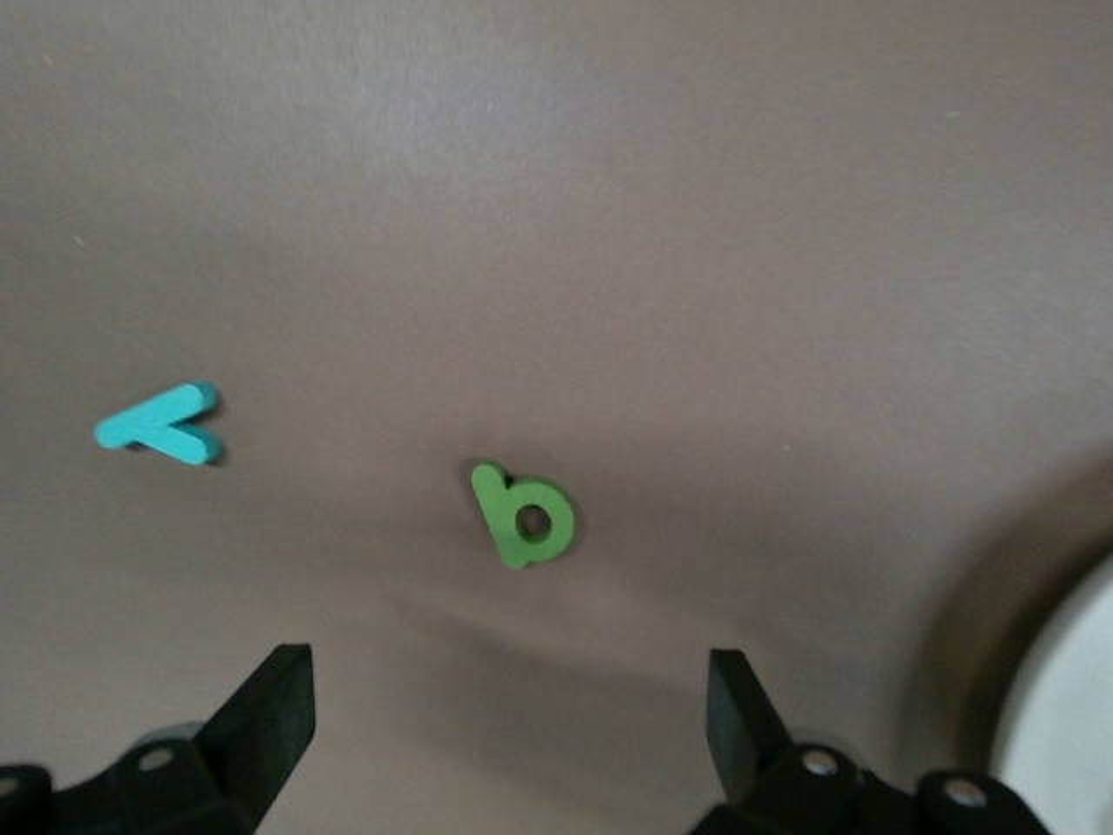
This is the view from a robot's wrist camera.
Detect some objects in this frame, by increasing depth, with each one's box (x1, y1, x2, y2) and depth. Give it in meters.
green letter b: [471, 461, 574, 569], 0.194 m
white round object: [993, 560, 1113, 835], 0.196 m

